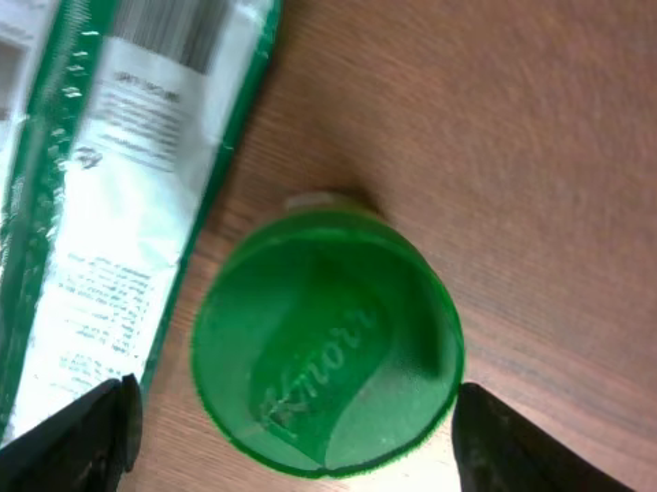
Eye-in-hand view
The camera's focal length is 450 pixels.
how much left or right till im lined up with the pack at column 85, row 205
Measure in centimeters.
That's 7.6 centimeters to the left.
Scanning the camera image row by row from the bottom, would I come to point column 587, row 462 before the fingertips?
Yes.
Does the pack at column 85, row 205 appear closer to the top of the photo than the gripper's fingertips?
Yes.
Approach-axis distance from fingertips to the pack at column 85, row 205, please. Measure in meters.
Roughly 0.086 meters.
